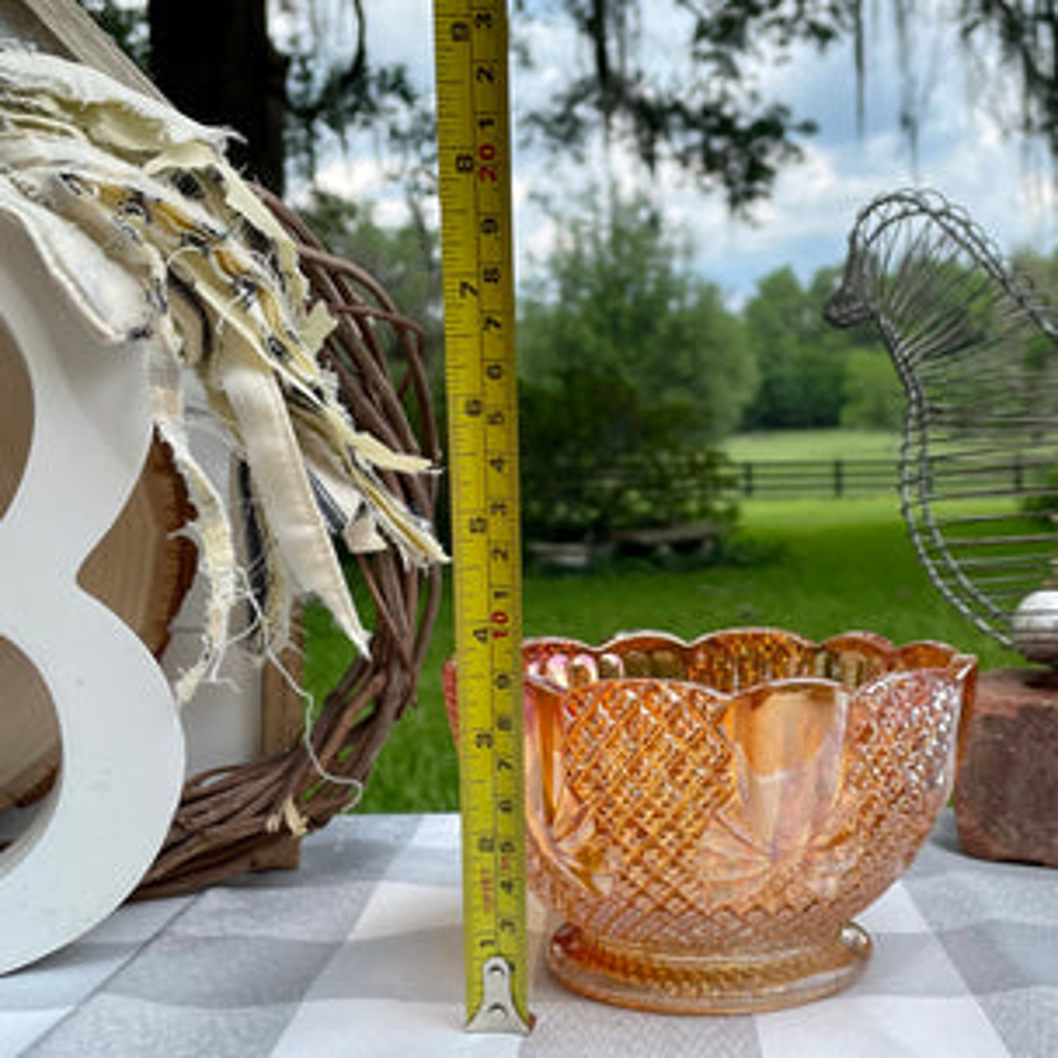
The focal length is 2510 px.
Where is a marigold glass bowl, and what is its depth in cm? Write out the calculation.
Location: (729, 805)
Endpoints: (537, 896), (969, 694)
Apparent size = sqrt((969 - 537)**2 + (896 - 694)**2) = 477 px
True size ~ 11.9 cm
Depth = focal length * true size / apparent size = 2510 * 11.9 / 477 = 62.6 cm
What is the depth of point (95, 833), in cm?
66.0
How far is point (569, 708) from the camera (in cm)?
62.6
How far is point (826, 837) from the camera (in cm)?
62.8
